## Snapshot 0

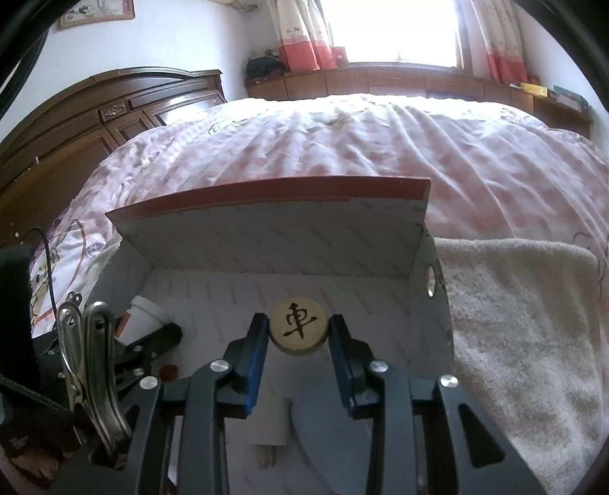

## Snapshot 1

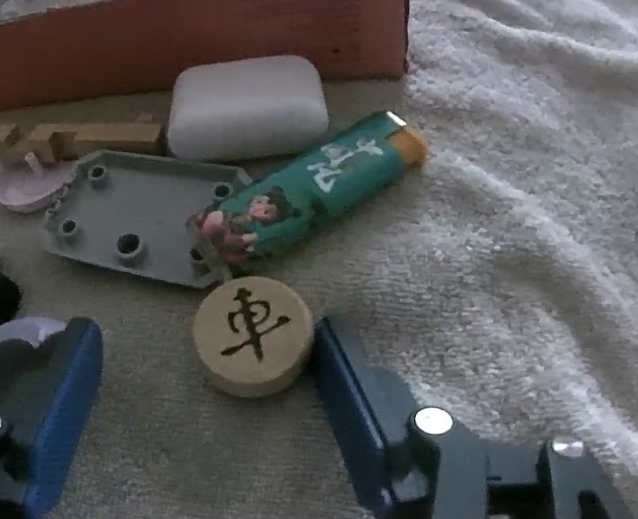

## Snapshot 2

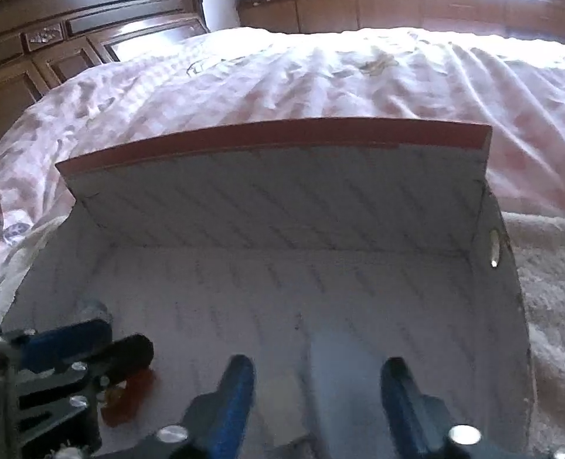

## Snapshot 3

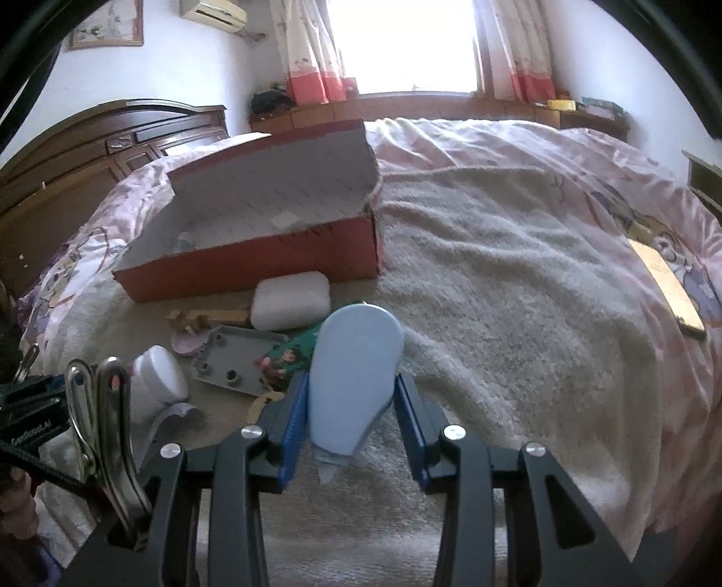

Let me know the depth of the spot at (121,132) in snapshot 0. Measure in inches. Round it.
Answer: The camera is 30 inches from the spot at (121,132) in snapshot 0.
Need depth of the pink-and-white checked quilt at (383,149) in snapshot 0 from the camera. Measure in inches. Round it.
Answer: I'd say 12 inches.
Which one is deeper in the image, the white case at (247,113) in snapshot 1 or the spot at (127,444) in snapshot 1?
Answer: The white case at (247,113) in snapshot 1 lies farther out.
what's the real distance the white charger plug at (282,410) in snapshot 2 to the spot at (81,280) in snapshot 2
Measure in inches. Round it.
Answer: About 8 inches.
